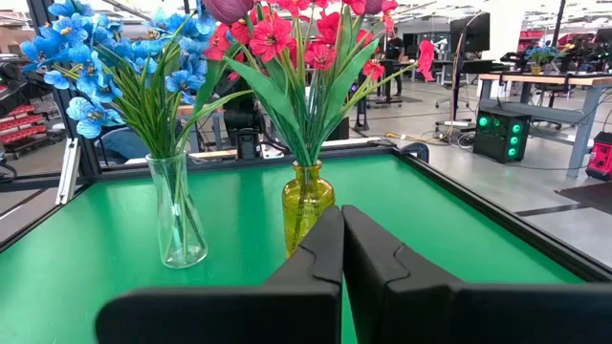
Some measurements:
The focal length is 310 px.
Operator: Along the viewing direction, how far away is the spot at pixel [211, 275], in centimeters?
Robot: 37.0 cm
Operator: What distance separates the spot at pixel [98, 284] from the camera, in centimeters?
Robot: 36.5 cm
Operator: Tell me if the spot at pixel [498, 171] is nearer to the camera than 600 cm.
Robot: yes
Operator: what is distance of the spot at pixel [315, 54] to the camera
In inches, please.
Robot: 10.9 in
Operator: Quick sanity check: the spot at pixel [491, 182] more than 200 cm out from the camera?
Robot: yes
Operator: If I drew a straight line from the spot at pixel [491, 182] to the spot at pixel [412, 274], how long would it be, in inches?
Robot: 116.6 in
